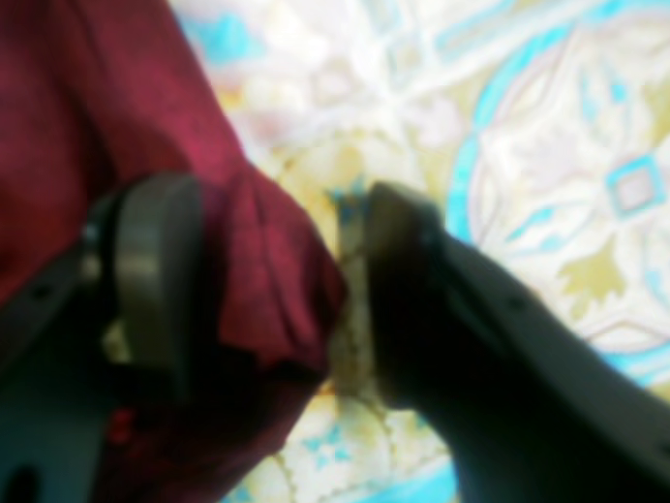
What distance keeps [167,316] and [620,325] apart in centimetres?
11.1

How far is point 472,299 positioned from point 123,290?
53 millimetres

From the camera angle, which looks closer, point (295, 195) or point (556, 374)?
point (556, 374)

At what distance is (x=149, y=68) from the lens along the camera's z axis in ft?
0.325

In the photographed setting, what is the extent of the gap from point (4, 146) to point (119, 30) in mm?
35

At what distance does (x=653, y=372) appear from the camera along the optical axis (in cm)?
14.1

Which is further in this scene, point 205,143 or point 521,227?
point 521,227

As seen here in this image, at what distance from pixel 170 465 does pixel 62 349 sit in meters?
0.053

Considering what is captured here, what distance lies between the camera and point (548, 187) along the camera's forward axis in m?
0.131

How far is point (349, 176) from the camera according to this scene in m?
0.125

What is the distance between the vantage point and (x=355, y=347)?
0.133 m

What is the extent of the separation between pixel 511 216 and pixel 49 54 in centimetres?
10.8

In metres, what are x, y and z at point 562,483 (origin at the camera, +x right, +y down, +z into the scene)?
(0.025, 0.026, 0.064)

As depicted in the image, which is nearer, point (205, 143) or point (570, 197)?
point (205, 143)

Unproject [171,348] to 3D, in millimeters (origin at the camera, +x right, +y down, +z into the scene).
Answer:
(-27, 16, 85)

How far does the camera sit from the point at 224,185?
105 millimetres

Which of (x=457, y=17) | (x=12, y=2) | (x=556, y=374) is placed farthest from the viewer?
(x=457, y=17)

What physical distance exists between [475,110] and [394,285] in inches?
2.04

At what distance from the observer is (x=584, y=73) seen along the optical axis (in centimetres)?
12.7

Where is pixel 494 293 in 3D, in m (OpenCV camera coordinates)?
(0.023, 0.006, 0.081)

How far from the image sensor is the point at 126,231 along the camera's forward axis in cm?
8.2

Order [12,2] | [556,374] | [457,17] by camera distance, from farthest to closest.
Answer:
[457,17] → [12,2] → [556,374]

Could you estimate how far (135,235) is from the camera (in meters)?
0.081
